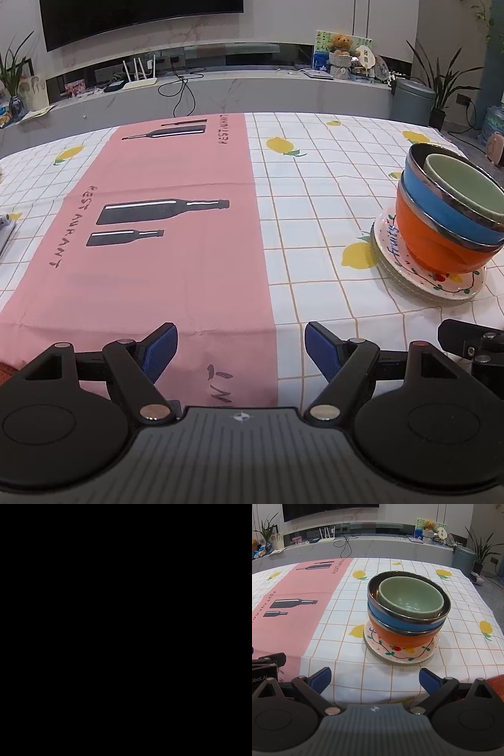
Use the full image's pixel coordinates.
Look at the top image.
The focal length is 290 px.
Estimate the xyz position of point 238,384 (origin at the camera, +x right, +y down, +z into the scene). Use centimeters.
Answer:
(-0.9, 10.0, 20.3)

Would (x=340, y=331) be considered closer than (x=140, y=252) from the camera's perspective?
Yes

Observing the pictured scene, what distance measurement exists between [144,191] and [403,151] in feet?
1.58

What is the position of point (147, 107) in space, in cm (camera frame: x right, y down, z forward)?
(-55.9, -79.8, 136.4)

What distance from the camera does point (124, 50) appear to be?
4.257ft

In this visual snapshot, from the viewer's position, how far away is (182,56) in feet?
4.62

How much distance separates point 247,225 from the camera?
325 millimetres

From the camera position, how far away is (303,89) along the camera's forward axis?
1.40 m

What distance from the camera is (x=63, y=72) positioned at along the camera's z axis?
129.3 centimetres

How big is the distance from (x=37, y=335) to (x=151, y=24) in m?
1.77

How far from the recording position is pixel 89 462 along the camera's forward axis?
0.124 ft

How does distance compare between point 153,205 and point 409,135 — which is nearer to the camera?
point 153,205

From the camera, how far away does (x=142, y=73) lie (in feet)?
4.49

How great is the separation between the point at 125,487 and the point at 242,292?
0.23 meters

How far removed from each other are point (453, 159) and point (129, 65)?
1.76 metres

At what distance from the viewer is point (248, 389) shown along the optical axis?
20.0 cm
